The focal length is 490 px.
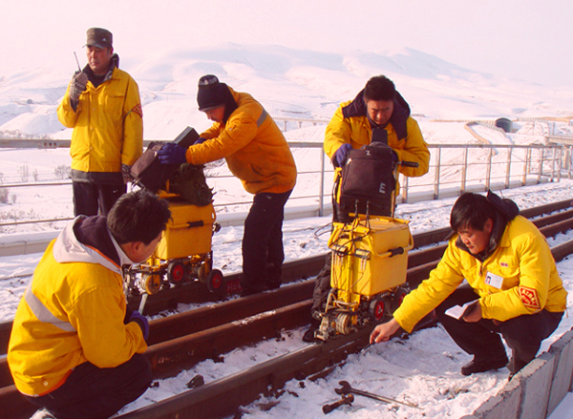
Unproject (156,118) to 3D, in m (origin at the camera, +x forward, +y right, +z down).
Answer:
(54.53, -14.47, -10.07)

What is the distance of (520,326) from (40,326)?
9.18 ft

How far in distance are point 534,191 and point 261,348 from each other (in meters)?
14.0

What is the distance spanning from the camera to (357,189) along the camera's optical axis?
3.66 m

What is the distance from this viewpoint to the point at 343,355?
3922mm

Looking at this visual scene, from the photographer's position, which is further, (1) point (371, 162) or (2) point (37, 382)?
(1) point (371, 162)

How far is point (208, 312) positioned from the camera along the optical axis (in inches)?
175

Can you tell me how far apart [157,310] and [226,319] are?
27.1 inches

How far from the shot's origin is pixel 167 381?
3490 mm

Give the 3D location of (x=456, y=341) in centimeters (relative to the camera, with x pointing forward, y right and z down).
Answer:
(365, 127, 98)

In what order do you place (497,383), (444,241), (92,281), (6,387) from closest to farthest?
(92,281) → (6,387) → (497,383) → (444,241)

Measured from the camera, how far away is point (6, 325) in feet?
12.5

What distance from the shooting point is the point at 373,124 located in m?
4.19

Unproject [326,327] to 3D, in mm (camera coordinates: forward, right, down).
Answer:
(3842, 310, 926)

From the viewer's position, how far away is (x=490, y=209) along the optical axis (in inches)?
122

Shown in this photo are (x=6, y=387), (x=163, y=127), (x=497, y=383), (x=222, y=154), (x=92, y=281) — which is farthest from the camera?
(x=163, y=127)

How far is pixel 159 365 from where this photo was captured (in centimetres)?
354

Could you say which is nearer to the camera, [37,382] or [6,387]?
[37,382]

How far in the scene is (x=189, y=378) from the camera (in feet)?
11.7

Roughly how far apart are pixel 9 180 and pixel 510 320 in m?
16.8

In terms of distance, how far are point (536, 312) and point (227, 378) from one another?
2025mm

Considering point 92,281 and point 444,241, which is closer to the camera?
point 92,281

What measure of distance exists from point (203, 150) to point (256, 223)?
0.90 meters
